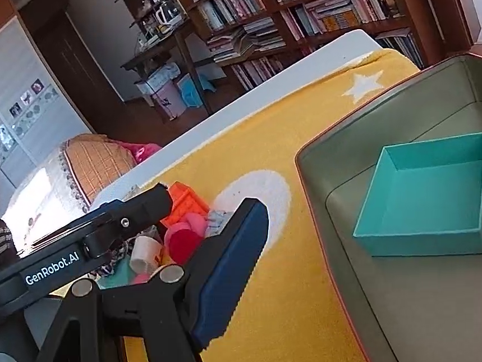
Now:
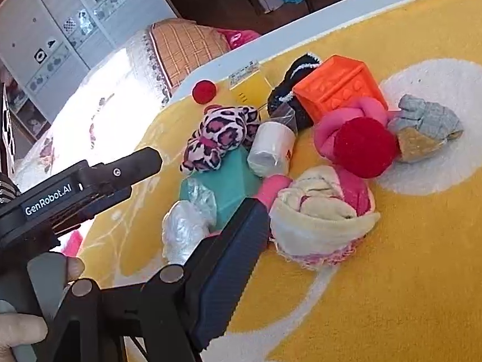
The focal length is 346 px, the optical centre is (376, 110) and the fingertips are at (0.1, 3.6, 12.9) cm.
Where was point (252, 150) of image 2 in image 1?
[131, 258]
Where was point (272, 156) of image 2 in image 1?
[144, 261]
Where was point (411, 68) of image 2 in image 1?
[235, 182]
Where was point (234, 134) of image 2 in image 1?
[120, 247]
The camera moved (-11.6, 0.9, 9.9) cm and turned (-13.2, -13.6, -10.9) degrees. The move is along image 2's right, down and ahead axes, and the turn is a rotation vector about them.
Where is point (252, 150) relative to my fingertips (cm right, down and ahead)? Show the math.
Same point in image 1: (131, 258)
Lens distortion: too large to triangulate
Depth by eye ≈ 28.4 cm
Right of the camera ≈ -10.7 cm
Down from the camera ≈ 3.4 cm
Offset = (right, down, depth) - fingertips = (-10.7, 3.4, 28.4) - (0.1, 3.6, 12.9) = (-10.8, -0.2, 15.5) cm
Between the fingers? no
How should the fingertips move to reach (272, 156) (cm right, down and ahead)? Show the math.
Same point in image 1: (144, 261)
Lens distortion: too large to triangulate
Depth by eye ≈ 27.8 cm
Right of the camera ≈ -8.6 cm
Down from the camera ≈ 3.8 cm
Offset = (right, down, depth) - fingertips = (-8.6, 3.8, 27.8) - (0.1, 3.6, 12.9) = (-8.7, 0.2, 14.9) cm
Between the fingers? no
